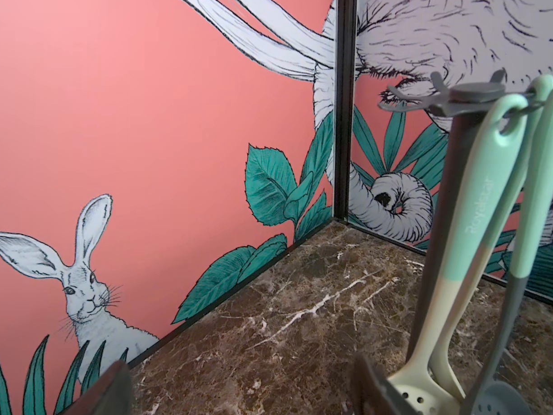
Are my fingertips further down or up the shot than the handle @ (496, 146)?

down

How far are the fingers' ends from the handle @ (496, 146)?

164 mm

